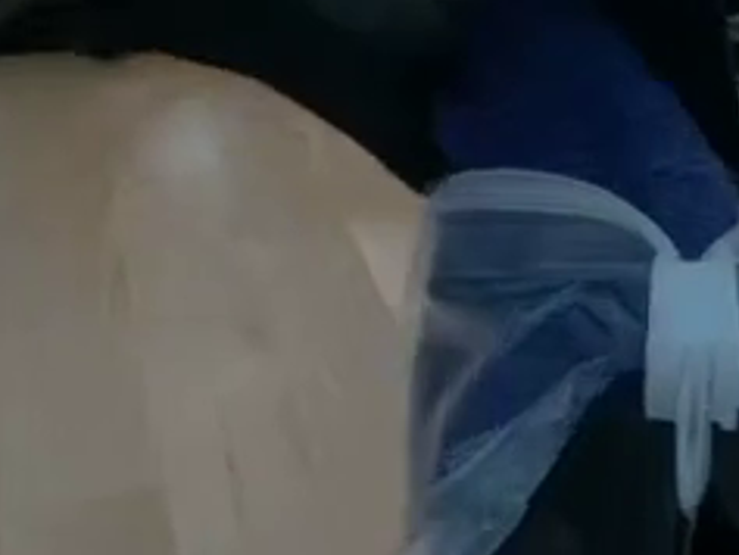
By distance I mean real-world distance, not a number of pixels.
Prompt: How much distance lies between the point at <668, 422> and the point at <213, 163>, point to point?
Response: 37.7 centimetres

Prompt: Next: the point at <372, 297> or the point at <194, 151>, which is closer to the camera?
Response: The point at <372, 297>

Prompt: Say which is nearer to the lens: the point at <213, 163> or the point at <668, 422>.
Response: The point at <668, 422>

